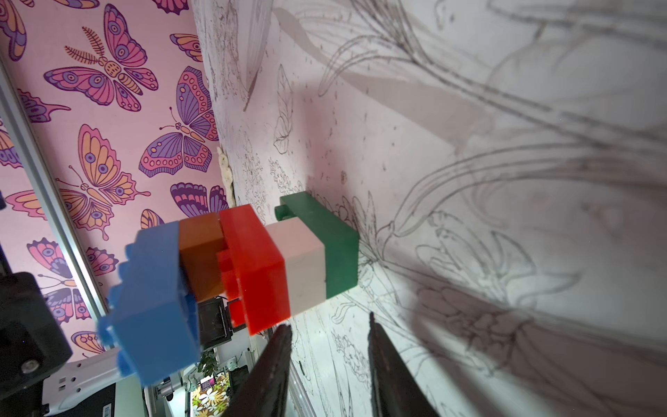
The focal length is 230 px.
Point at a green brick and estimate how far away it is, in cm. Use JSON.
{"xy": [339, 238], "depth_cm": 11.2}
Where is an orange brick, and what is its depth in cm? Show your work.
Location: (200, 232)
Edge pixels: (195, 216), (213, 297)
Size in pixels = sqrt((213 - 195)**2 + (297 - 216)**2) = 83 px
True size ~ 4.2 cm
Depth = focal length * true size / size in pixels = 230 * 4.2 / 83 = 11.6 cm
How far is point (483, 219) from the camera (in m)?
0.061
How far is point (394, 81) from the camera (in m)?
0.077
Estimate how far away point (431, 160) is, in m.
0.071
